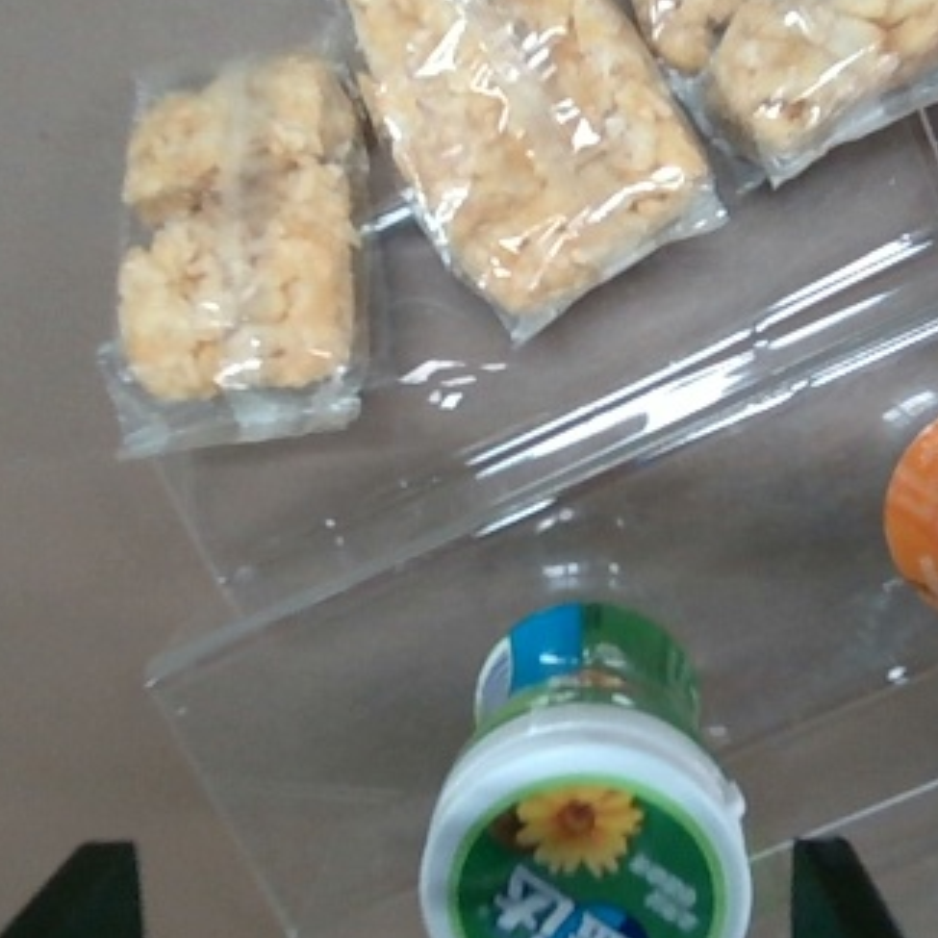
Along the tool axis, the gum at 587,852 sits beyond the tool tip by 2.3 cm.
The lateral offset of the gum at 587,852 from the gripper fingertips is 1.6 cm right.
